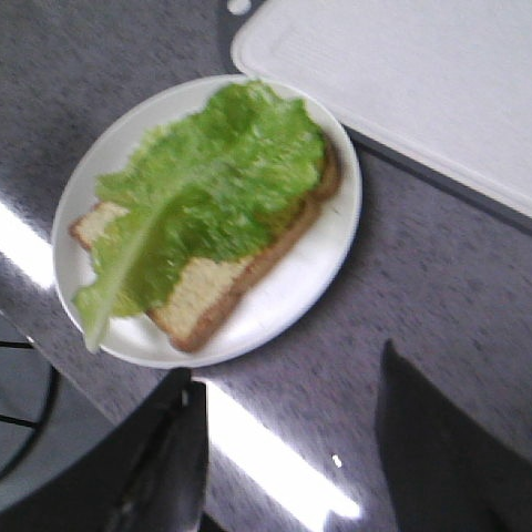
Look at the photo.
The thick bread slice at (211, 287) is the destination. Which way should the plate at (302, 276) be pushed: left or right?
Left.

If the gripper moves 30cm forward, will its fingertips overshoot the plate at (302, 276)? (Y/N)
Y.

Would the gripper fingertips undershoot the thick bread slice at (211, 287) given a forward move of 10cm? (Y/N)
Y.

